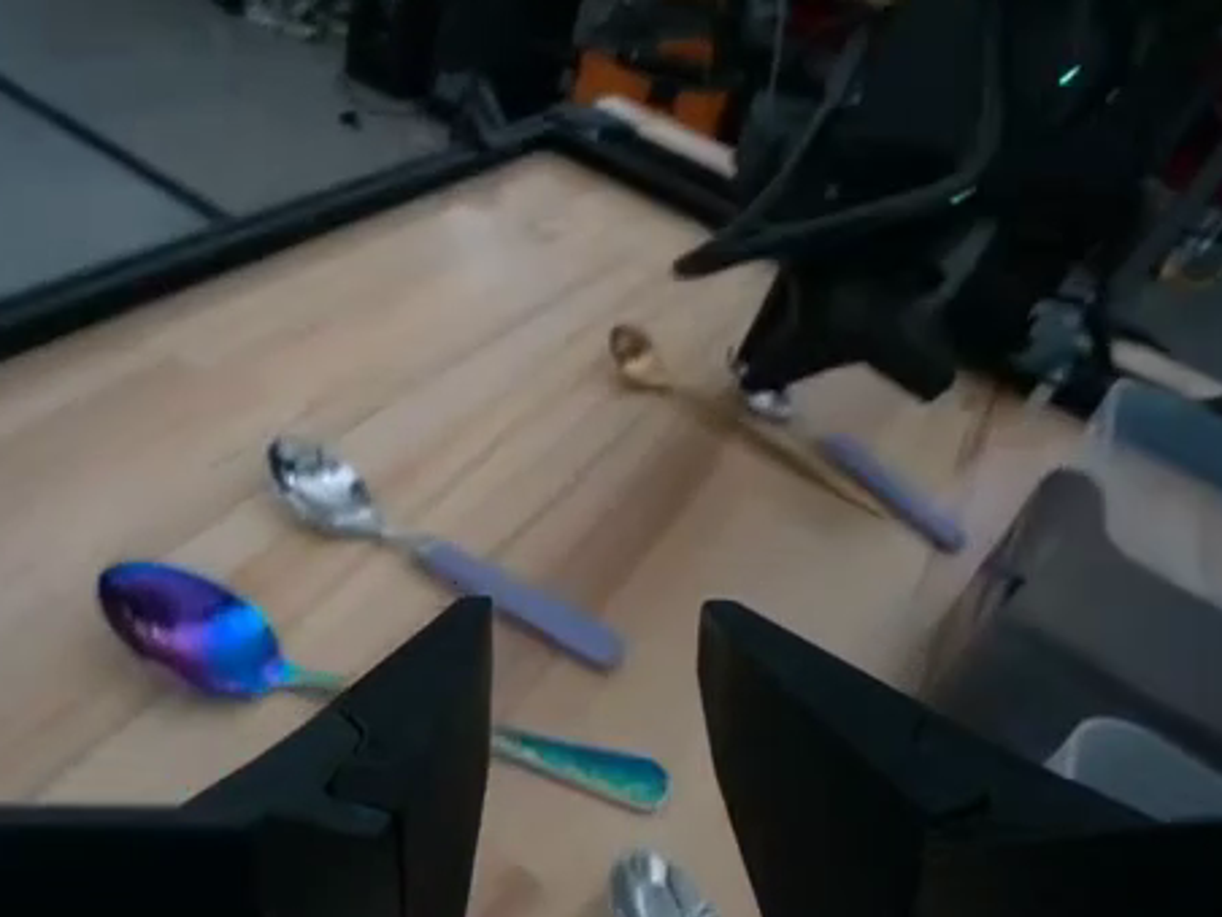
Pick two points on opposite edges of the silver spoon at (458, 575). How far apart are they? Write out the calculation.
Real size ≈ 16.0 cm
Endpoints: (269, 457), (606, 668)
Size in the image = √((606 − 269)² + (668 − 457)²) = 398 px
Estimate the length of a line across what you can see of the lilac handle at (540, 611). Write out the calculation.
Real size ≈ 9.4 cm
Endpoints: (417, 541), (619, 656)
Size in the image = √((619 − 417)² + (656 − 541)²) = 232 px
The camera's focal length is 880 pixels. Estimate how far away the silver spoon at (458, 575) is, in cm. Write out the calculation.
Depth = focal length × real size ÷ size in the image = 880 × 16.0 ÷ 398 = 35.4 cm
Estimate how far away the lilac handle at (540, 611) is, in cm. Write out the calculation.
Depth = focal length × real size ÷ size in the image = 880 × 9.4 ÷ 232 = 35.7 cm
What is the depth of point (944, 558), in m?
0.450
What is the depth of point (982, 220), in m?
0.368
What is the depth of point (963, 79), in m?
0.303
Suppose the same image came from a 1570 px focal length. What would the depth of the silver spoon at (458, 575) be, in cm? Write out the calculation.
Depth = focal length × real size ÷ size in the image = 1570 × 16.0 ÷ 398 = 63.1 cm
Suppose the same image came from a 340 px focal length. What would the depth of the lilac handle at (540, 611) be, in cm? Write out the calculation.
Depth = focal length × real size ÷ size in the image = 340 × 9.4 ÷ 232 = 13.8 cm
